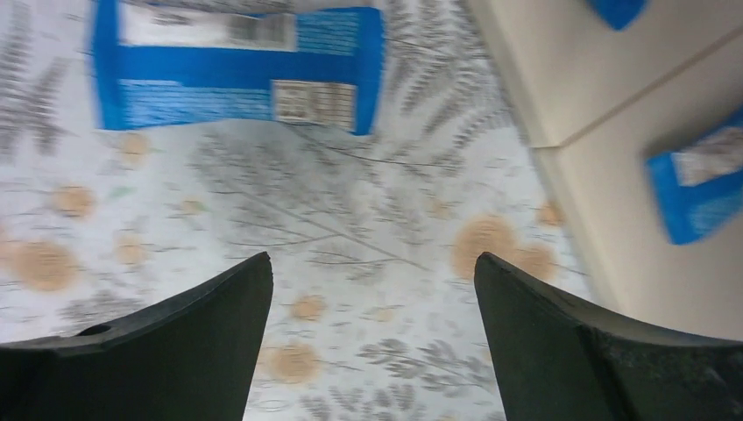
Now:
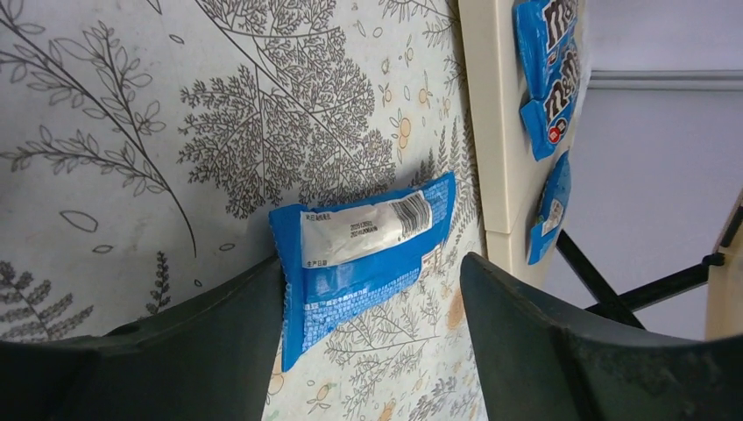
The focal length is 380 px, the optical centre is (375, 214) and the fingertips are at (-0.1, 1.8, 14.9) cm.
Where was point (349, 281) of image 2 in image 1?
[156, 67]
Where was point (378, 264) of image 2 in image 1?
[192, 61]
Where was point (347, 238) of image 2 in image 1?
[152, 24]
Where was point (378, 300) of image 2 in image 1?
[204, 105]
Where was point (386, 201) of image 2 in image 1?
[235, 14]
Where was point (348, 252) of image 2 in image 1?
[154, 37]
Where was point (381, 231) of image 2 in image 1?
[195, 29]
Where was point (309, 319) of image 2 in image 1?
[124, 94]
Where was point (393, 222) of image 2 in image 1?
[217, 25]
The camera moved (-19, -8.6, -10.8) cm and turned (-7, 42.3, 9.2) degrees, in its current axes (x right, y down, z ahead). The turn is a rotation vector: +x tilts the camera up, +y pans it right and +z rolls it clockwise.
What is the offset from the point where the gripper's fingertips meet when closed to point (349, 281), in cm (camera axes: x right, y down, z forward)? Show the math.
Match in image 1: (156, 67)
Lens distortion: small
Without the rotation = (156, 67) rotated by (7, -42.3, -9.2) degrees = (-1120, -213)
Parallax in x = -1120 - 349 = -1469 px
Pixels from centre = -1120 - 375 = -1495 px
Depth = (focal length × move right - pixels from centre × move ahead) / parallax = (380 × (-19) - (-1495) × (-10.8)) / (-1469) = (-7220 - 16146) / (-1469) = -23366 / (-1469) = 15.9 cm
Right of the camera = (x - centre x) × depth / focal length = (349 - 375) × 15.9 / 380 = -1.1 cm
Down from the camera = (y - centre y) × depth / focal length = (281 - 214) × 15.9 / 380 = 2.8 cm
Offset = (right, down, depth) - fingertips = (-1.1, 2.8, 15.9) - (-0.1, 1.8, 14.9) = (-1.0, 1.0, 1.0) cm
Between the fingers? maybe
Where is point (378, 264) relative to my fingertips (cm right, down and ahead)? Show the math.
Match in image 1: (192, 61)
Lens distortion: small
Without the rotation = (192, 61) rotated by (7, -42.3, -9.2) degrees = (-790, -176)
Parallax in x = -790 - 378 = -1168 px
Pixels from centre = -790 - 375 = -1165 px
Depth = (focal length × move right - pixels from centre × move ahead) / parallax = (380 × (-19) - (-1165) × (-10.8)) / (-1168) = (-7220 - 12582) / (-1168) = -19802 / (-1168) = 17.0 cm
Right of the camera = (x - centre x) × depth / focal length = (378 - 375) × 17.0 / 380 = 0.1 cm
Down from the camera = (y - centre y) × depth / focal length = (264 - 214) × 17.0 / 380 = 2.2 cm
Offset = (right, down, depth) - fingertips = (0.1, 2.2, 17.0) - (-0.1, 1.8, 14.9) = (0.2, 0.4, 2.1) cm
Between the fingers? no
